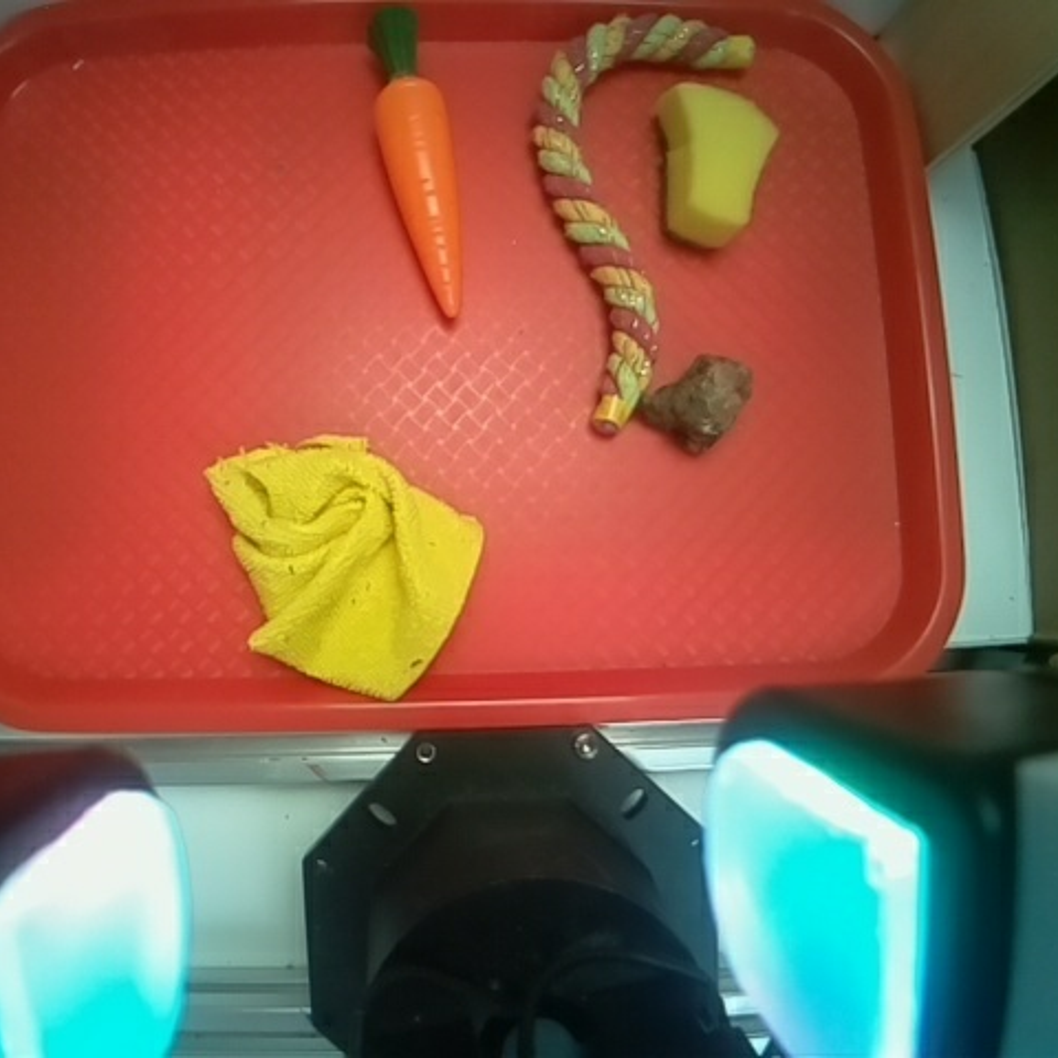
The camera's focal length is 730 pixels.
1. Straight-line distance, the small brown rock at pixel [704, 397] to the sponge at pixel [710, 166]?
approximately 8.9 centimeters
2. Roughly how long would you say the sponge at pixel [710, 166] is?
approximately 5.9 centimeters
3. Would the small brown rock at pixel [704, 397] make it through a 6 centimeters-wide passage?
yes
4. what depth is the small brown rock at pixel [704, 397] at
approximately 26.9 centimeters
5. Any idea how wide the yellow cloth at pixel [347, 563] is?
approximately 10.2 centimeters
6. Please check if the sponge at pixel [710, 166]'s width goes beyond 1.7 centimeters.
yes
